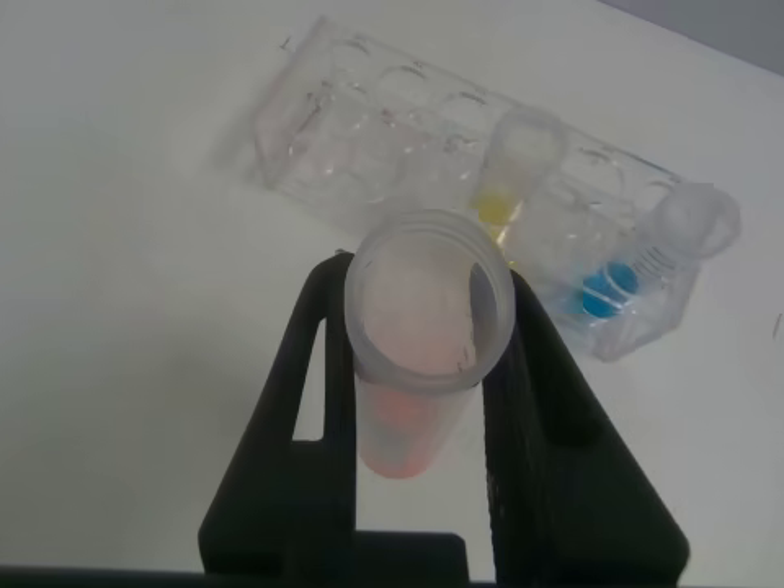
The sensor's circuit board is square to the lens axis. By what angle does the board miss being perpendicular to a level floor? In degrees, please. 72
